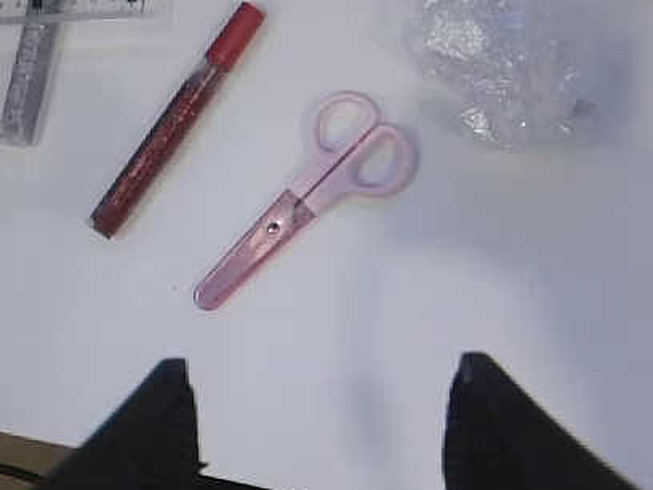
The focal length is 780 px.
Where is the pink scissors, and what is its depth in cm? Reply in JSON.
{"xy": [332, 175], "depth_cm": 35.7}
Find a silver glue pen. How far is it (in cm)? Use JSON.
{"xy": [29, 74], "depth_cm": 39.2}
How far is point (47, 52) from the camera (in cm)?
39.7
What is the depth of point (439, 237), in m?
0.35
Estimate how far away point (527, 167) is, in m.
0.34
